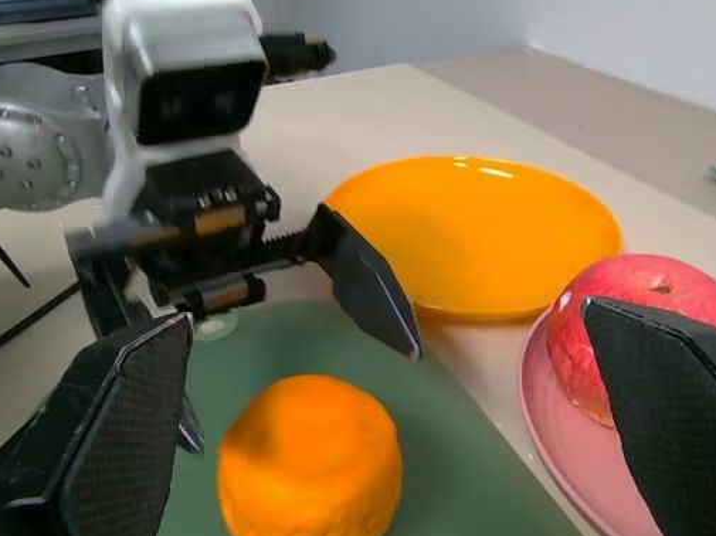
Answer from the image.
### What is the depth value of the spot at column 192, row 38, in millimetres? Reply in plain English.
From the lens, the spot at column 192, row 38 is about 160 millimetres away.

### Depth reading at the spot at column 565, row 515, in millimetres? Reply in plain English.
In this image, the depth of the spot at column 565, row 515 is roughly 222 millimetres.

### What's the range from the camera to the spot at column 608, row 302, in millimetres? Reply in plain English.
The z-distance from the camera to the spot at column 608, row 302 is 97 millimetres.

### Which of the spot at column 549, row 397 and the spot at column 196, row 233 is at the front, depth-wise? Reply in plain English.
Of the spot at column 549, row 397 and the spot at column 196, row 233, the shallower in depth is the spot at column 196, row 233.

### is the spot at column 363, row 287 further away than 400 millimetres from cam
no

### how far away is the spot at column 713, row 416 from the camera in this shot
Answer in millimetres. Reply in plain English.
The range from the camera to the spot at column 713, row 416 is 70 millimetres.

### Give me the direct distance from the spot at column 196, row 233 to the spot at column 192, row 38. Answer in millimetres. Reply in plain English.
From the spot at column 196, row 233 to the spot at column 192, row 38 it is 61 millimetres.

